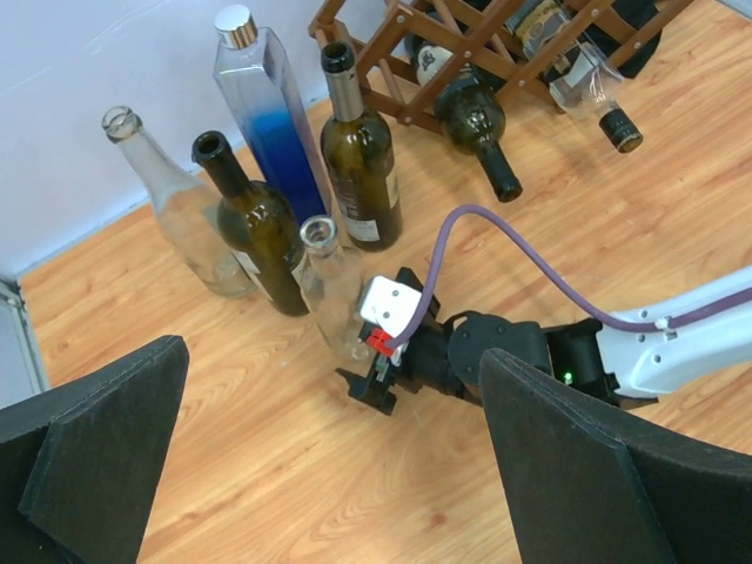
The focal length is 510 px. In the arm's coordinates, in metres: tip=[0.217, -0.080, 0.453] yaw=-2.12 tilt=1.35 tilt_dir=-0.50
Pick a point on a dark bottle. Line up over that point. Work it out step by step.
Dark bottle: at (256, 222)
Where the gripper would land: (417, 492)
Gap right in the picture ≈ -0.126 m
Gap up in the picture ≈ 0.219 m
Picture right, in the arm's axes = (cos(yaw), sin(yaw)) = (cos(-2.12), sin(-2.12)) = (-0.522, -0.853)
Picture up, in the arm's axes = (-sin(yaw), cos(yaw)) = (0.853, -0.522)
Move = gap right * picture right + gap up * picture up = -0.126 * (-0.522, -0.853) + 0.219 * (0.853, -0.522) = (0.253, -0.007) m
Goal = tip + move = (0.217, -0.080) + (0.253, -0.007) = (0.470, -0.087) m
Distance to move = sqrt(0.253^2 + (-0.007)^2) = 0.253 m
Lined up before moving (within 0.02 m)? 0.253 >= 0.02, so no
